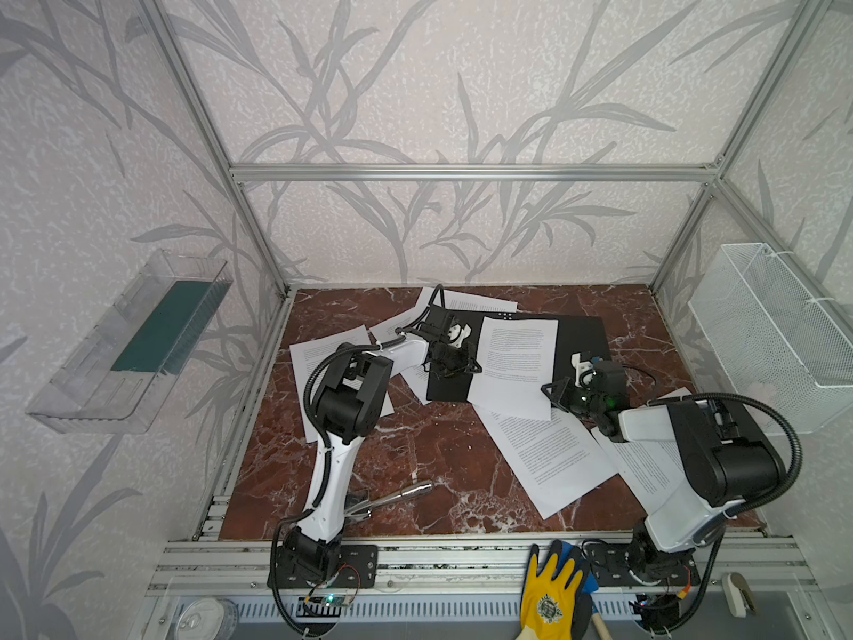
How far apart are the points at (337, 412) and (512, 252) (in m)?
0.773
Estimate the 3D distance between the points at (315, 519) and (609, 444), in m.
0.655
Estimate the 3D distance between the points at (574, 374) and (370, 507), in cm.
53.4
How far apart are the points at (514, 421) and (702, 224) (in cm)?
73.9
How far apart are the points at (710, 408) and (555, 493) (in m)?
0.410
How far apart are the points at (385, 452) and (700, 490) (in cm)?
62.6
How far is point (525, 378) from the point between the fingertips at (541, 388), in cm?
5.4
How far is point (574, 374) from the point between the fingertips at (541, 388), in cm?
10.5
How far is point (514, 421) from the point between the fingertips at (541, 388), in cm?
10.8
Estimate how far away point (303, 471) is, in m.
0.876
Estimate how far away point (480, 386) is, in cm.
97.4
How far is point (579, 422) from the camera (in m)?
0.954
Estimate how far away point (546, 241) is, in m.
1.163
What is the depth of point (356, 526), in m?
0.804
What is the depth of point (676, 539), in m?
0.608
